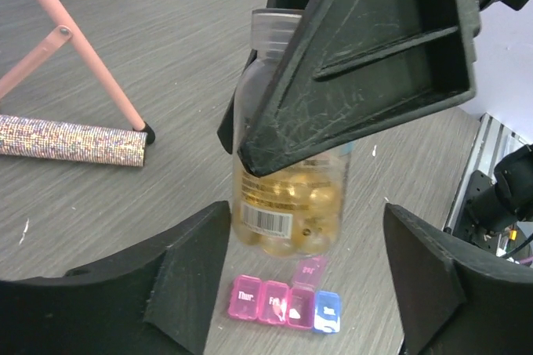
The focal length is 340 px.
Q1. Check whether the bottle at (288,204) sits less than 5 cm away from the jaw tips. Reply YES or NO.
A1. YES.

